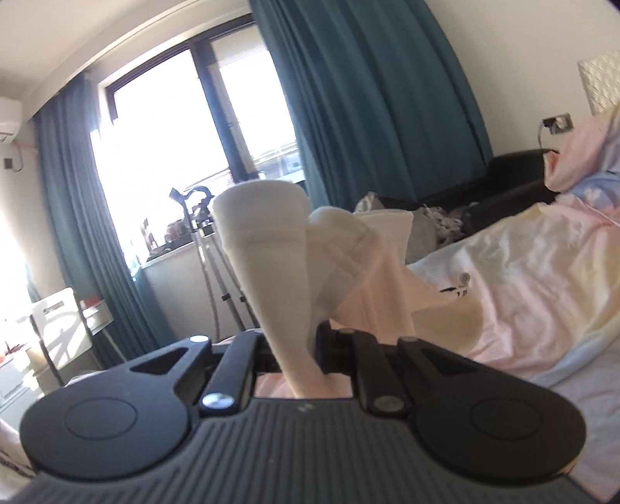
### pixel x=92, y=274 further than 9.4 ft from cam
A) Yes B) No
B) No

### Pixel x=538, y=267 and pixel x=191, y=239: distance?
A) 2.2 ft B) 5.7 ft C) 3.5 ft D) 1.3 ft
B) 5.7 ft

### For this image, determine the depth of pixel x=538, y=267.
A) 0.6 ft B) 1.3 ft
B) 1.3 ft

